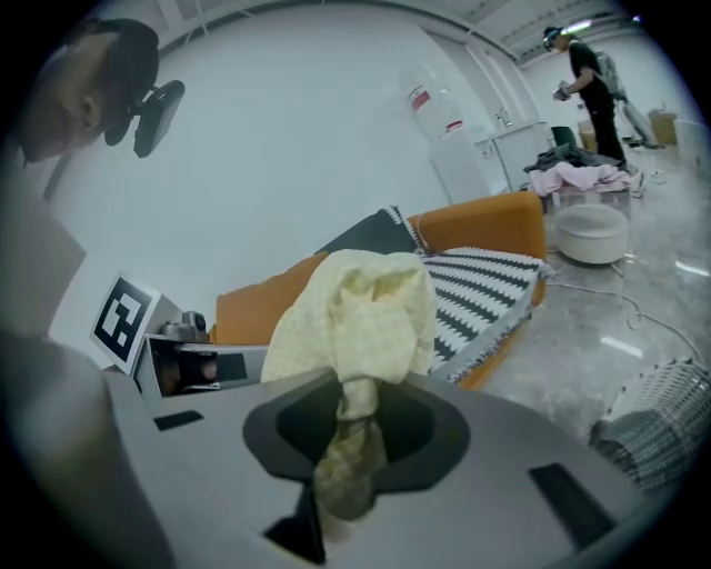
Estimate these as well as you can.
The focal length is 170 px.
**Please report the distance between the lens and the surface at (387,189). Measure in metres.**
~0.81 m

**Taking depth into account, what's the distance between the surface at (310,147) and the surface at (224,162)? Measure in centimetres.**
~42 cm

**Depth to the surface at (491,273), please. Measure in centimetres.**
~39 cm

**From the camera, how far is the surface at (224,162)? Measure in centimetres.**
~55 cm

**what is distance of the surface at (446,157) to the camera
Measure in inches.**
~29 in

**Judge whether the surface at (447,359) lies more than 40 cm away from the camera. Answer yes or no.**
No

